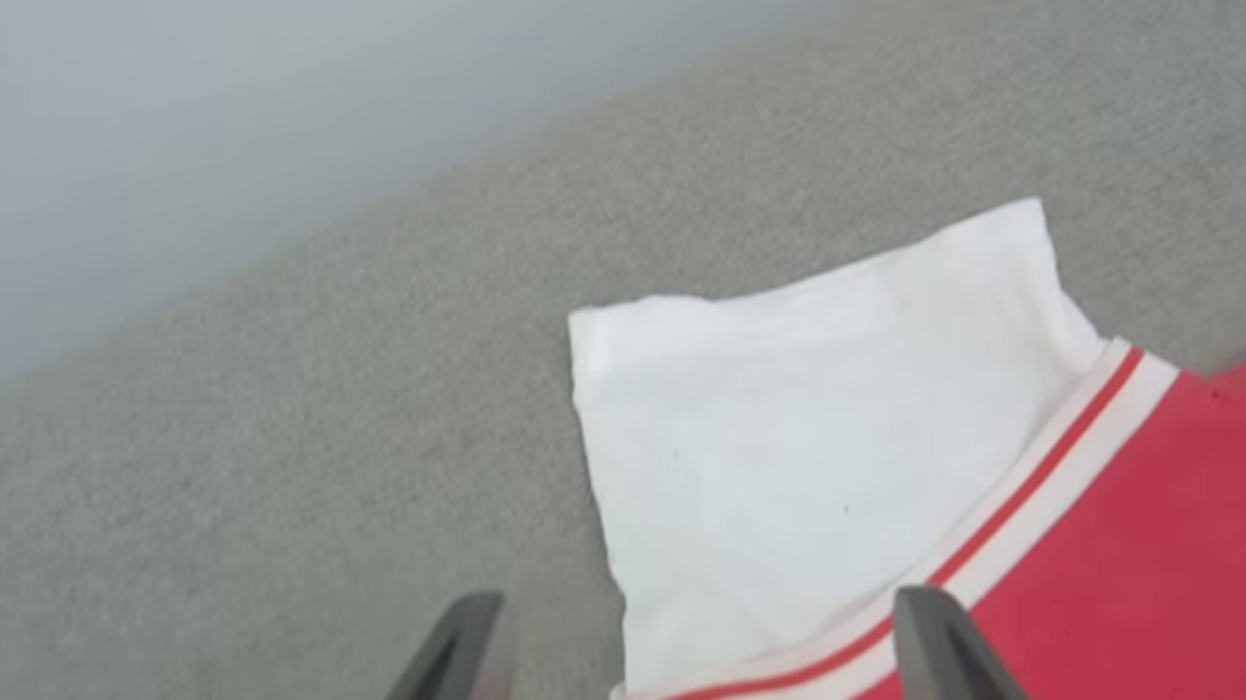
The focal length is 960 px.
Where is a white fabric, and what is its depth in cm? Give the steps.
Location: (806, 414)
Edges: (598, 503), (1071, 386)
Size in the image = sqrt((1071 - 598)^2 + (503 - 386)^2) = 487 px
Actual size ≈ 13.9 cm
Depth = focal length * actual size / size in the image = 960 * 13.9 / 487 = 27.4 cm
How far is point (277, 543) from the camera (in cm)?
27.9
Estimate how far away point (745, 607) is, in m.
0.252
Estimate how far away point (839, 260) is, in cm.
30.6
